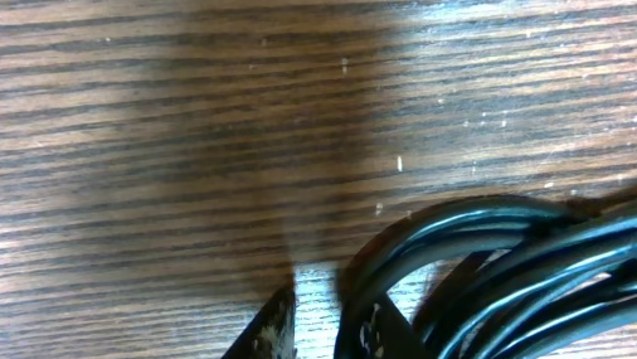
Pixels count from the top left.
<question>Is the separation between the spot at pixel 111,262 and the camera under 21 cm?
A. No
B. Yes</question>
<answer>B.</answer>
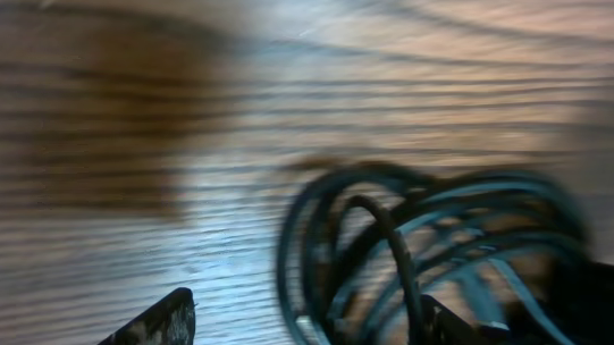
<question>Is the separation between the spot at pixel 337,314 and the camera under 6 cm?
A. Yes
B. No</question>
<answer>B.</answer>
